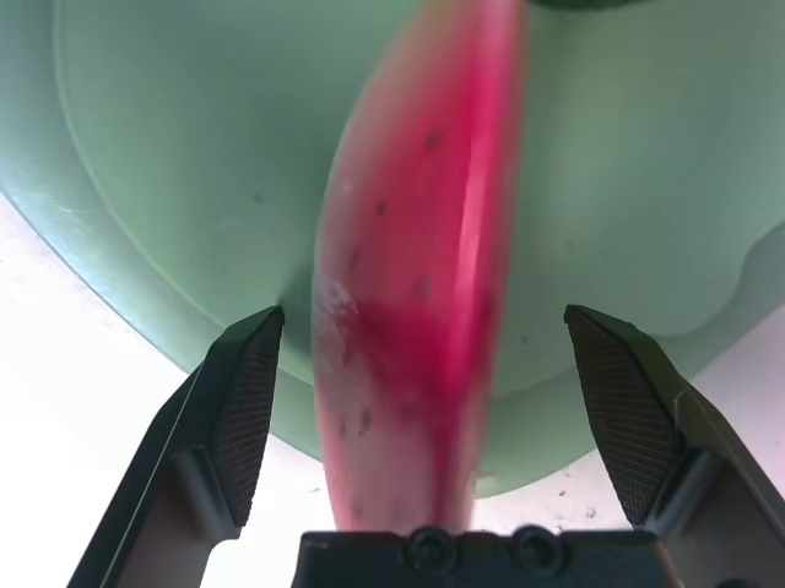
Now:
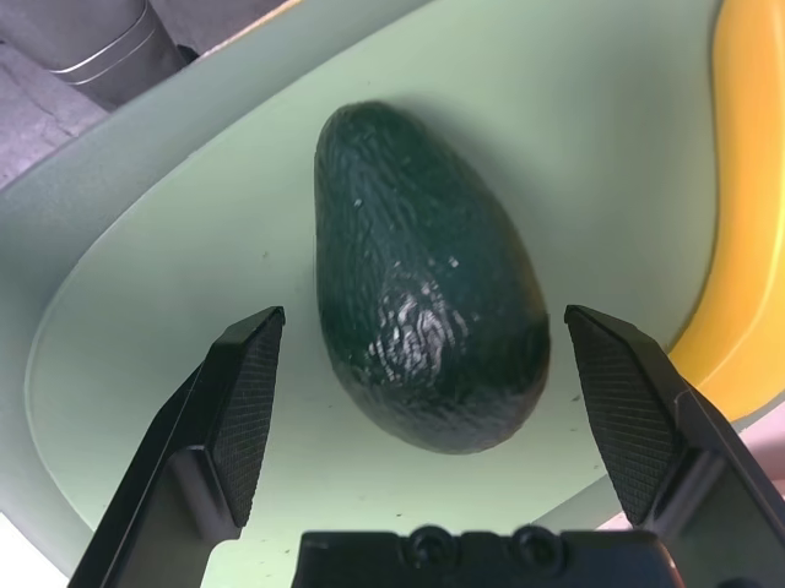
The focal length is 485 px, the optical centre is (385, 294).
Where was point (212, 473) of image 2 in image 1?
on the gripper
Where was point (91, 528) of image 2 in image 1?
[195, 304]
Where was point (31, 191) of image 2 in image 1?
out of view
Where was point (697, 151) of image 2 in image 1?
out of view
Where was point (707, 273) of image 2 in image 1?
out of view
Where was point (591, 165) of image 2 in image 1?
out of view
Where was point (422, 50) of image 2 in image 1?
out of view
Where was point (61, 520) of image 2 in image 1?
[162, 296]
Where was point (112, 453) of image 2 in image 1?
[198, 199]
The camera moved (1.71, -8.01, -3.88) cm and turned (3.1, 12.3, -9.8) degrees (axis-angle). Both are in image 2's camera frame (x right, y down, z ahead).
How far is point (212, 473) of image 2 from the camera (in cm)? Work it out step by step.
In image 1: it moves with the camera, so can't triangulate
Estimated depth ≈ 7.6 cm
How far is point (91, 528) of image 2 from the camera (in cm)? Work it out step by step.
In image 1: (195, 304)
Lens distortion: small
Corrected for the turn = (195, 304) rotated by (-3.1, -12.3, 9.8) degrees = (61, 287)
Shift in y = 287 − 528 = -241 px
Pixels from centre = 287 − 294 = -7 px
Depth = (focal length × move down − pixels from centre × move ahead) ÷ shift = (485 × (-8.01) − (-7) × (-3.88)) ÷ (-241) = (-3884.85 − 27.16) ÷ (-241) = -3912.01 ÷ (-241) = 16.2 cm
